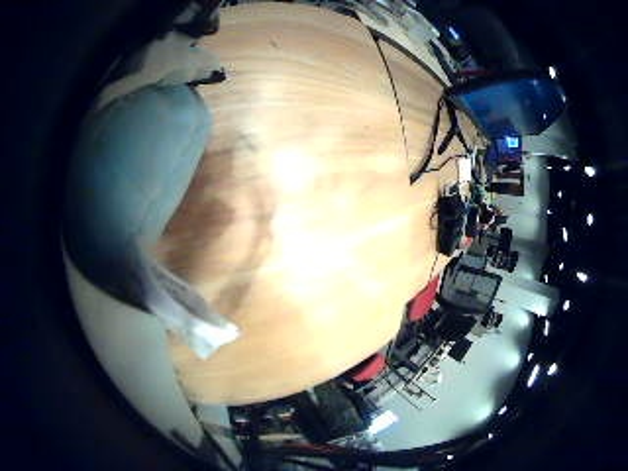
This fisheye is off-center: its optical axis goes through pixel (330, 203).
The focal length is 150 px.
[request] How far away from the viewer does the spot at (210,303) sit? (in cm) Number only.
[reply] 11.0
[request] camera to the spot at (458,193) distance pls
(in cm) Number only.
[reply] 37.4
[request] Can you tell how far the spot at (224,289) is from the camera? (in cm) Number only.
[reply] 11.7
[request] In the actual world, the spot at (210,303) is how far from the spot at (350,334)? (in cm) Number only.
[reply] 21.9
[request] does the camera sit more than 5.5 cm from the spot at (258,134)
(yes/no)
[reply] yes
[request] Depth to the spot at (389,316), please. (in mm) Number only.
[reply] 254
